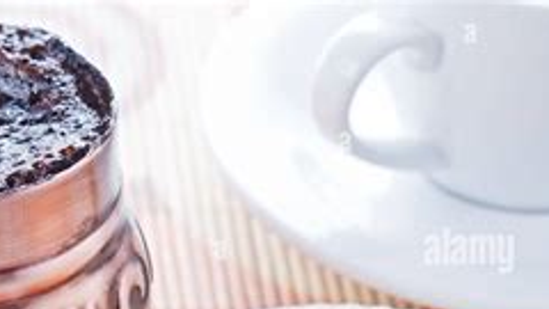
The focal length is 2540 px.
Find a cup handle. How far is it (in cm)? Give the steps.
Pixel: (353, 74)
Edges: (367, 14), (378, 163)
Size in the image = sqrt((378 - 367)^2 + (163 - 14)^2) = 149 px
Physical size: about 2.9 cm
Distance from the camera = focal length * physical size / size in the image = 2540 * 2.9 / 149 = 49.4 cm
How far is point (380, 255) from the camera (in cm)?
48.1
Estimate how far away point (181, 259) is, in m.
0.515
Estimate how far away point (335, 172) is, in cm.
51.1
